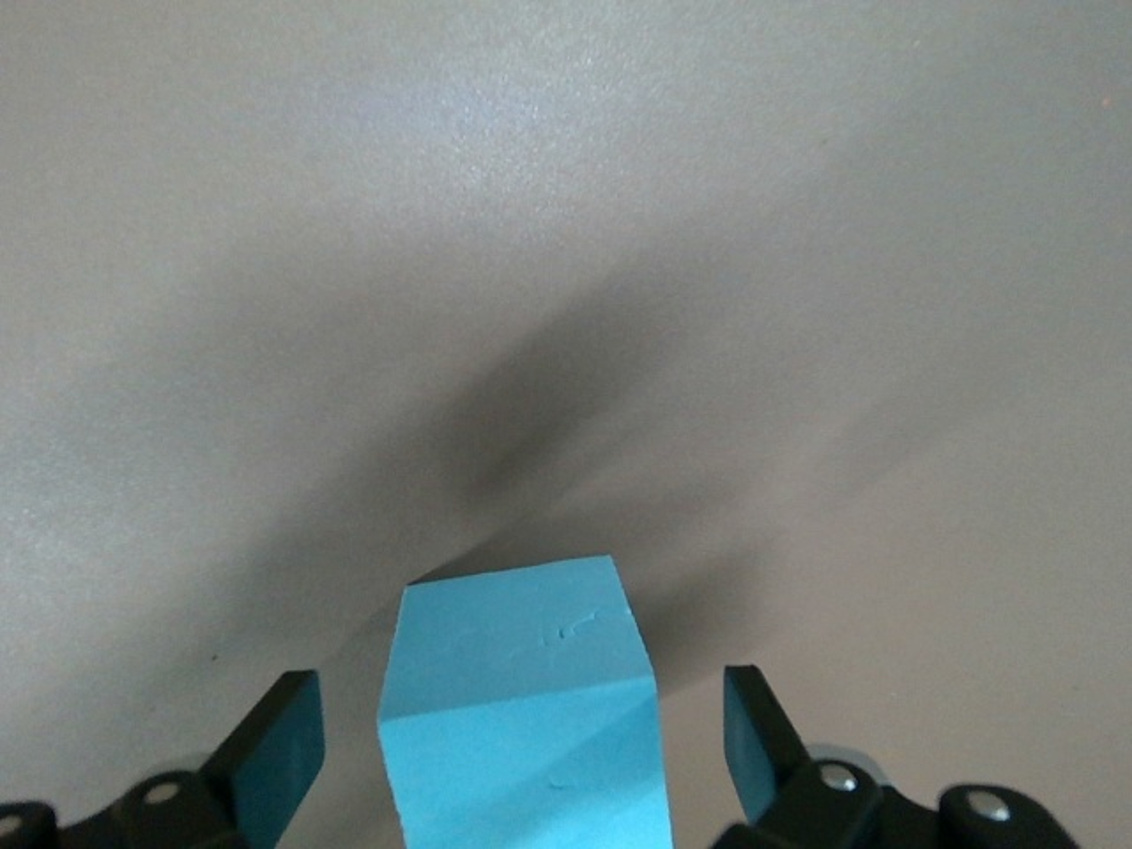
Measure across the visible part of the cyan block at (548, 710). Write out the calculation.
Real size ≈ 6.0 cm
Edges: (378, 727), (656, 700)
Apparent size = √((656 - 378)² + (727 - 700)²) = 279 px
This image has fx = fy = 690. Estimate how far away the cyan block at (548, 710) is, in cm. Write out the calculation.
Distance from the camera = focal length × real size / apparent size = 690 × 6.0 / 279 = 14.8 cm
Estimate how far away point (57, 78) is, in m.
0.152
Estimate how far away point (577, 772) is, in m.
0.152
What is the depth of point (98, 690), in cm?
19.3
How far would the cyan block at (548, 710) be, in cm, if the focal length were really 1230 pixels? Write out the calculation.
Distance from the camera = focal length × real size / apparent size = 1230 × 6.0 / 279 = 26.5 cm
